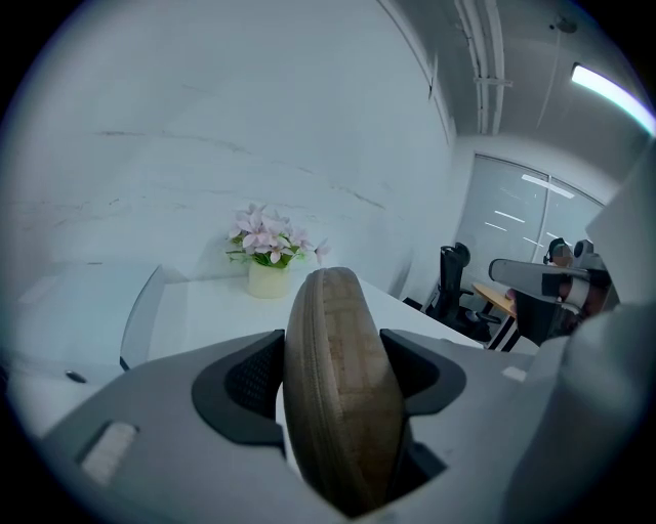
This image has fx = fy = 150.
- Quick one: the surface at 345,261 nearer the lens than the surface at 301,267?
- no
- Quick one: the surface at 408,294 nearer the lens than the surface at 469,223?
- no
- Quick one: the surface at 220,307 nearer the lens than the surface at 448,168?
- yes
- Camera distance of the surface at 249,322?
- 256 millimeters
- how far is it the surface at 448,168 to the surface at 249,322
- 2270 millimeters
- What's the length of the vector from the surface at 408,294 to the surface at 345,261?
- 1783 millimeters
